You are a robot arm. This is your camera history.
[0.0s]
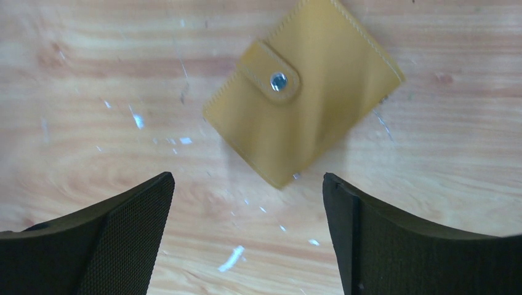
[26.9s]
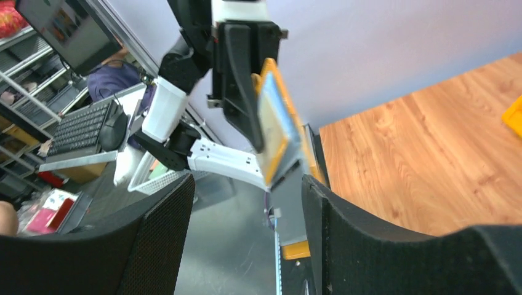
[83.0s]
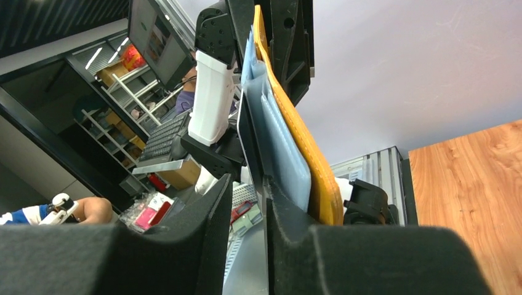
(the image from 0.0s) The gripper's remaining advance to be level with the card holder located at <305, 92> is 4.3 centimetres.
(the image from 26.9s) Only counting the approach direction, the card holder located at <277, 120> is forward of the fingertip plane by 7.2 centimetres.
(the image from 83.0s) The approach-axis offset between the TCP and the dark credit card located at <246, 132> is 1.4 centimetres.
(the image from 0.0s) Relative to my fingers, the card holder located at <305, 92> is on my right.
